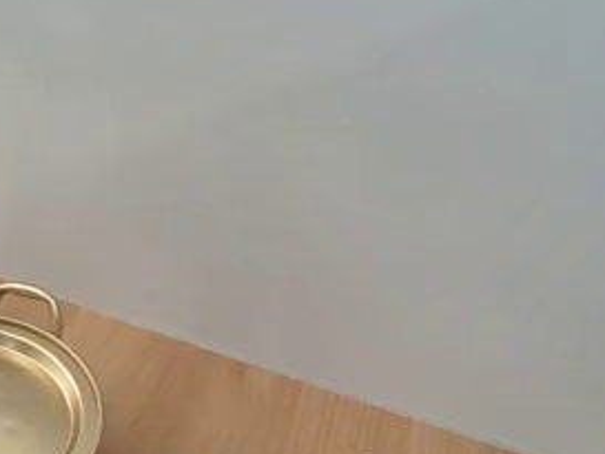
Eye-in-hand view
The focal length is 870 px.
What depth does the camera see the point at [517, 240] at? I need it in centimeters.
54

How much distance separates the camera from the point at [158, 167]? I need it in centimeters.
58

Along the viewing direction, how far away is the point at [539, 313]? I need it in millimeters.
566

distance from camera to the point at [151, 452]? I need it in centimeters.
55

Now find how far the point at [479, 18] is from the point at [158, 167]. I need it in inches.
9

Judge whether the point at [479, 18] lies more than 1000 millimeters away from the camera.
Nope.

